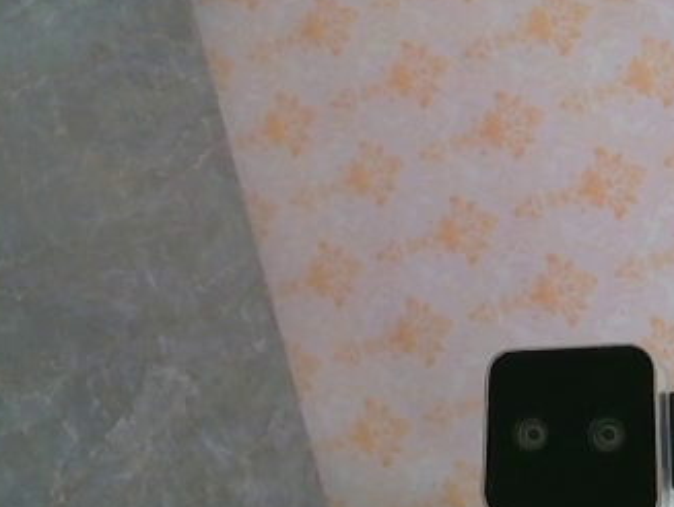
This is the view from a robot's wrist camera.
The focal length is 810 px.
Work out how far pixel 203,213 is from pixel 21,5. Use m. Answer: 0.187
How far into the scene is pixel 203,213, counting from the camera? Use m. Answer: 0.600
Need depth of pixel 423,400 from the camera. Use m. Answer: 0.679
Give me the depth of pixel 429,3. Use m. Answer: 0.694
